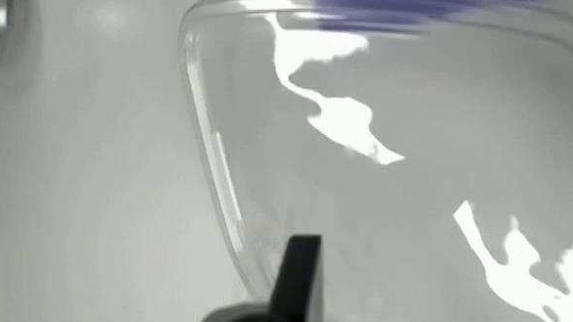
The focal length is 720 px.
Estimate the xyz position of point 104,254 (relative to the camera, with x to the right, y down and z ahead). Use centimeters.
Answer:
(-10.2, 5.4, 42.5)

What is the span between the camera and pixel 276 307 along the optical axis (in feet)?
0.414

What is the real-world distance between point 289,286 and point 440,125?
0.384ft

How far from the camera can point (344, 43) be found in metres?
0.258

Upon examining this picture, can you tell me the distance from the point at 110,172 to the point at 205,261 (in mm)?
85

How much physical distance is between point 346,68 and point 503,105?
0.220 feet

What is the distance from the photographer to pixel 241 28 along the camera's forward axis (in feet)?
0.983

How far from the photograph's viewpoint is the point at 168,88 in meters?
0.347

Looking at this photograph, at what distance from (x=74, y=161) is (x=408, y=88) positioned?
249mm

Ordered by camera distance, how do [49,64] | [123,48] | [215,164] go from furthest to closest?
[49,64] → [123,48] → [215,164]

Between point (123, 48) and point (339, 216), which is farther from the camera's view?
point (123, 48)

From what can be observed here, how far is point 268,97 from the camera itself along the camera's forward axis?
0.295 meters

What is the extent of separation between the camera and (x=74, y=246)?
450mm

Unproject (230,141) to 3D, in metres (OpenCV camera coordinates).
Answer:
(-0.023, -0.008, 0.319)

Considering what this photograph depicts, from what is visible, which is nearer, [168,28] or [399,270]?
[399,270]

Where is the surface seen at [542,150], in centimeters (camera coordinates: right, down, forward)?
(7.6, -0.3, 20.5)

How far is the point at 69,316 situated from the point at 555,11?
379mm

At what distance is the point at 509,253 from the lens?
0.221 meters

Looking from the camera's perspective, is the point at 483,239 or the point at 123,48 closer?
the point at 483,239

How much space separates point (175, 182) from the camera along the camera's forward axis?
14.08 inches

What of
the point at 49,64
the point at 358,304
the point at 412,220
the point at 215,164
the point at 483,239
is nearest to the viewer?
the point at 483,239

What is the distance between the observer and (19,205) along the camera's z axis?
49.9cm

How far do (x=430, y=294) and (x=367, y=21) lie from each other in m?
0.098
